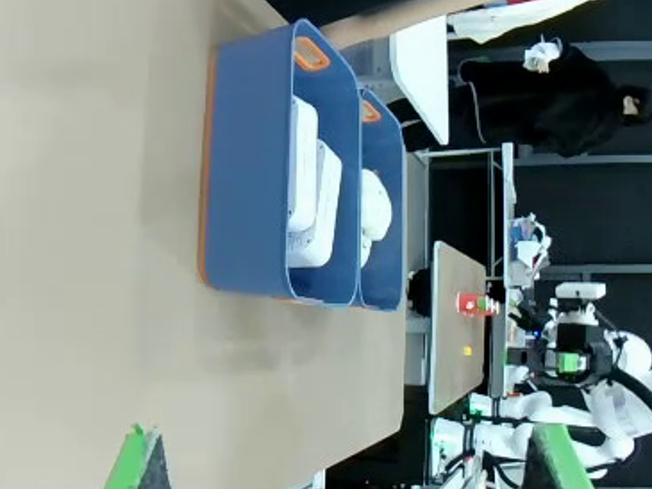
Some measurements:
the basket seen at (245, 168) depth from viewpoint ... 0.59 meters
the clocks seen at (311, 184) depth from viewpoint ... 0.64 meters
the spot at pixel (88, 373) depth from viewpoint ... 0.46 meters
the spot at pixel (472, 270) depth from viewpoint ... 2.77 meters
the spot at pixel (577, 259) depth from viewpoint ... 4.43 meters
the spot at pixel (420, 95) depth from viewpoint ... 1.55 meters
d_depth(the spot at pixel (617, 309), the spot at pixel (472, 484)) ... 1.62 meters
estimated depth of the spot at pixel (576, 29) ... 4.66 meters
